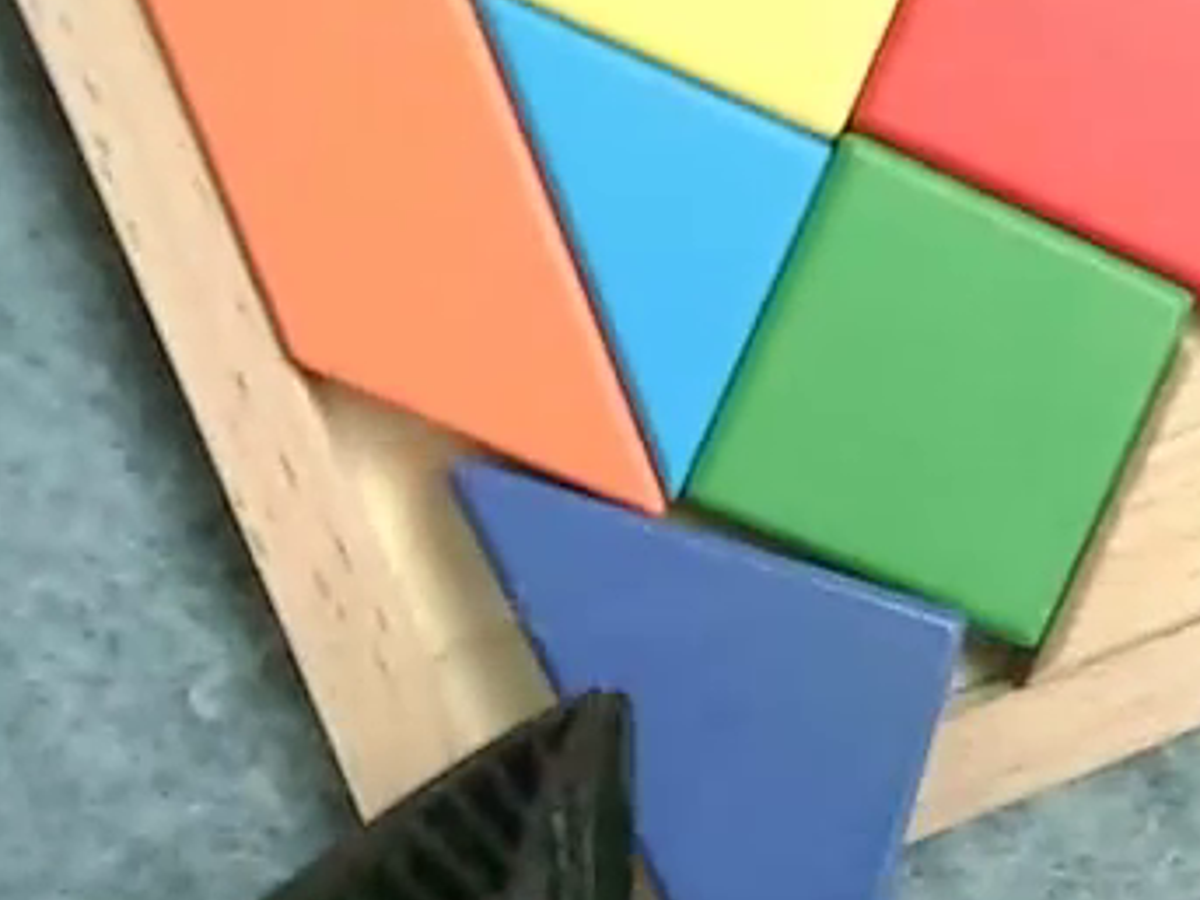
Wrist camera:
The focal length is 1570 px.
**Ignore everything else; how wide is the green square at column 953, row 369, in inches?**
1.4 inches

